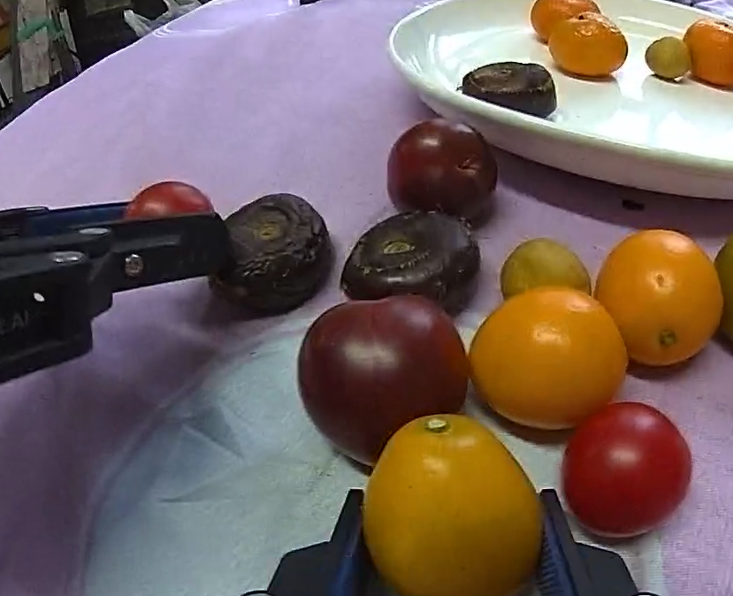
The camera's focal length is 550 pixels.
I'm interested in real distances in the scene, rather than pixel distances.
As the crow flies, the spot at [77, 573] to the spot at [498, 579] is 11.7 cm.
The spot at [85, 570] lies at a distance from the spot at [637, 25] of about 40.9 cm.
A straight line from the spot at [660, 289] to the spot at [432, 538] would be 8.7 cm long.
